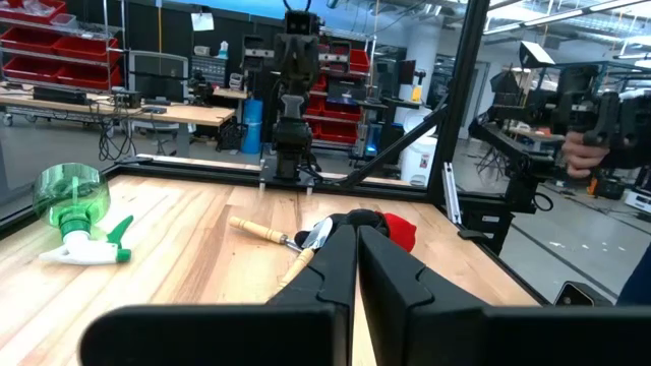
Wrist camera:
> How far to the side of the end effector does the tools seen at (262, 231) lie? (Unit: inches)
Left 4.5 in
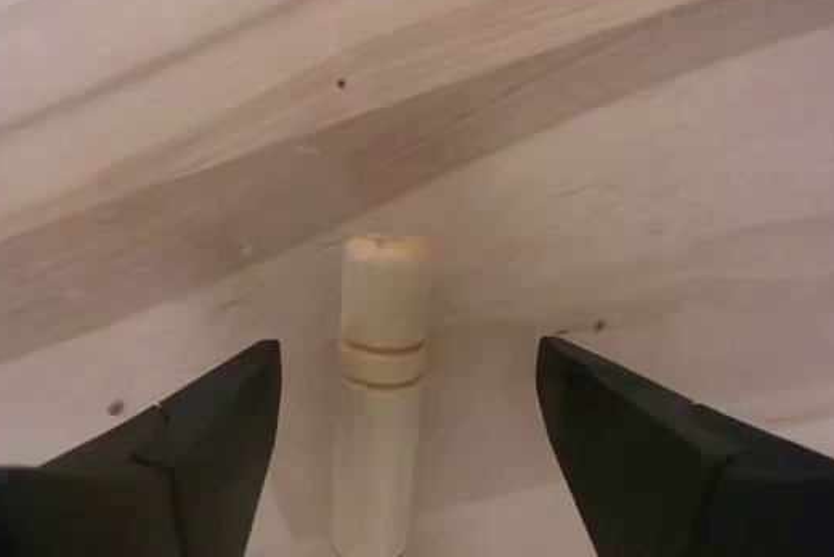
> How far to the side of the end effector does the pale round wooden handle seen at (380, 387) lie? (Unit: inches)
Left 0.3 in
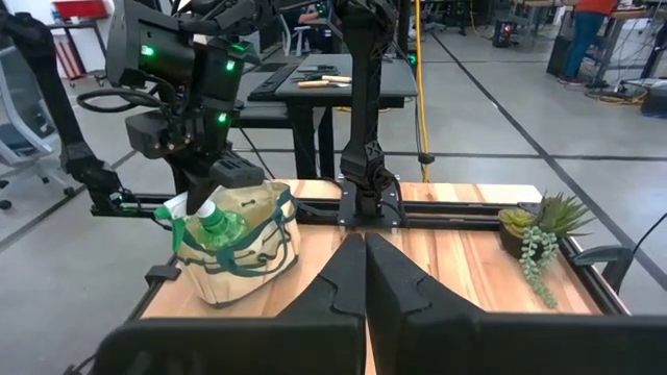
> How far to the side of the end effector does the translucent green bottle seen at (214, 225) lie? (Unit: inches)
Left 7.0 in
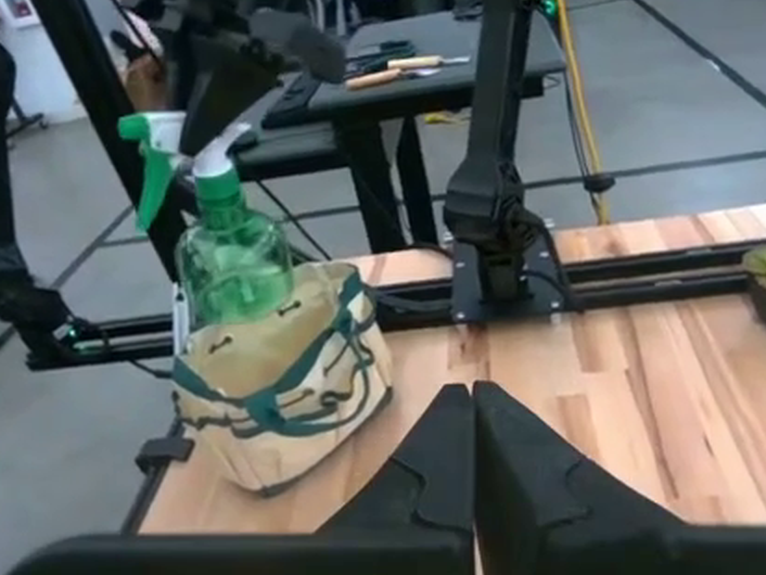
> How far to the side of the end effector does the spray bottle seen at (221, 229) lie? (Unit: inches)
Left 5.9 in
